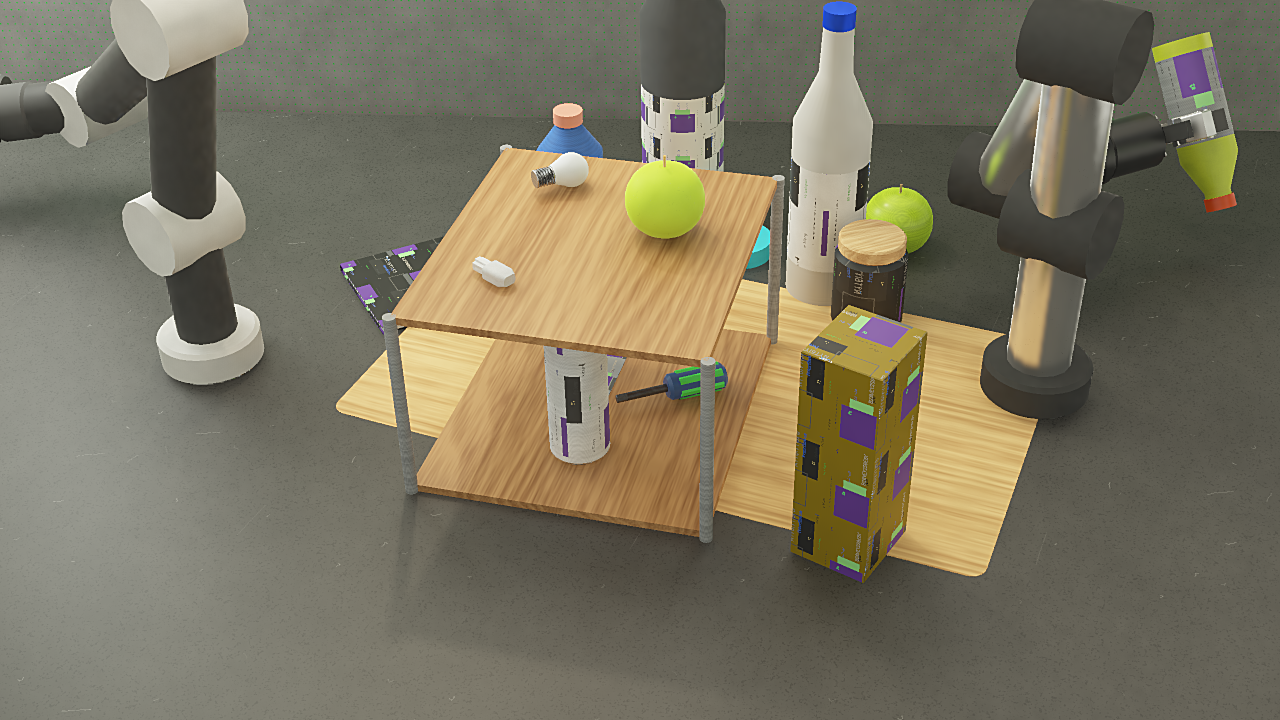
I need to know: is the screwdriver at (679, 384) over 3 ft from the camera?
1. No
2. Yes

2

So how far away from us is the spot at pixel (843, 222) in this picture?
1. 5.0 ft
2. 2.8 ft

1

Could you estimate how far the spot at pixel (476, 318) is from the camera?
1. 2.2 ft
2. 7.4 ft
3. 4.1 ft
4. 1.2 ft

3

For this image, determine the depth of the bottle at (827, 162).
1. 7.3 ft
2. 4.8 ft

2

